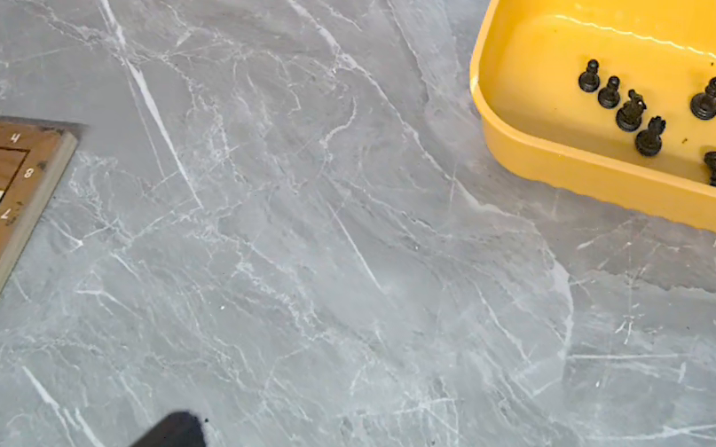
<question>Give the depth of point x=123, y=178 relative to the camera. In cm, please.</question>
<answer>42.9 centimetres.</answer>
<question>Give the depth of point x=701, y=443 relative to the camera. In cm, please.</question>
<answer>31.3 centimetres.</answer>
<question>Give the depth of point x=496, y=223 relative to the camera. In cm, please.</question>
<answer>37.7 centimetres.</answer>
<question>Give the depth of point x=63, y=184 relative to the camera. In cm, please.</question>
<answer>43.4 centimetres.</answer>
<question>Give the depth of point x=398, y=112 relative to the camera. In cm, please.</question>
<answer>42.0 centimetres.</answer>
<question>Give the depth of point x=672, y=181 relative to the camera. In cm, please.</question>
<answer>30.1 centimetres.</answer>
